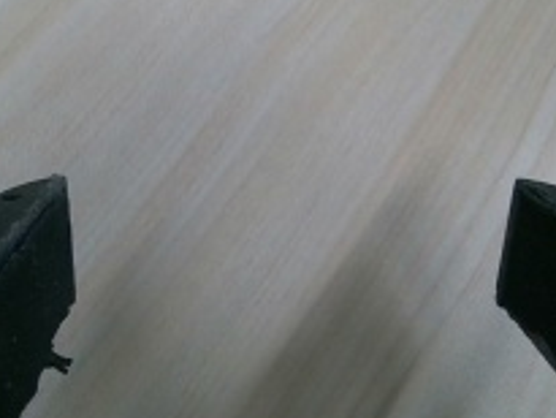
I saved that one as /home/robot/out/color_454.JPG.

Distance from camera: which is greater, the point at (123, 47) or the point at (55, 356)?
point at (123, 47)
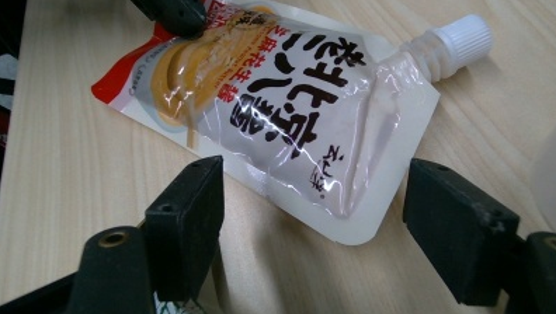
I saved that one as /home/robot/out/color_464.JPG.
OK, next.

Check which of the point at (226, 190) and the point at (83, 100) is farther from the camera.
point at (83, 100)
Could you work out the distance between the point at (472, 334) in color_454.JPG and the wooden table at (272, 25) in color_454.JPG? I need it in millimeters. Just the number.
83
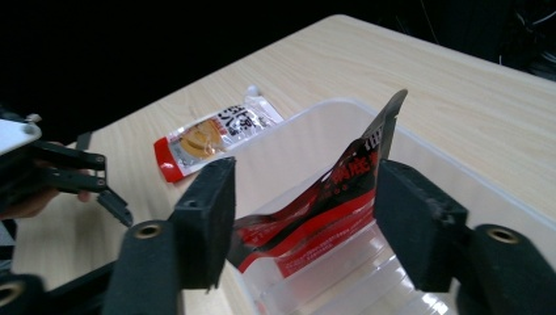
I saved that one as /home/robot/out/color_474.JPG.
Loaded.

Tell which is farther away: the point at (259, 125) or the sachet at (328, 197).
point at (259, 125)
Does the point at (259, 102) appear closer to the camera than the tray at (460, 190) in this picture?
no
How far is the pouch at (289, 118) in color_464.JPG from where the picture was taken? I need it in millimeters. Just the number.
115
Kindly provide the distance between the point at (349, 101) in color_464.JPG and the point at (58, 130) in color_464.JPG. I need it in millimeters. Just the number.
156
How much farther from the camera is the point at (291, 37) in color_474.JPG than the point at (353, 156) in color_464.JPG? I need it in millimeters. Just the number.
429
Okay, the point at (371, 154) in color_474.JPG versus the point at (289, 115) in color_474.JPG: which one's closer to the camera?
point at (371, 154) in color_474.JPG
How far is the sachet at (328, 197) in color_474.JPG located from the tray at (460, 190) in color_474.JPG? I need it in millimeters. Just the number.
81
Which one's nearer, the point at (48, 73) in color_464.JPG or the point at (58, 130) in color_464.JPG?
point at (58, 130) in color_464.JPG
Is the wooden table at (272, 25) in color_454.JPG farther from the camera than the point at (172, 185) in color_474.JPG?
no
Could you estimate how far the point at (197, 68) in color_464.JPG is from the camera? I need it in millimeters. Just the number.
137
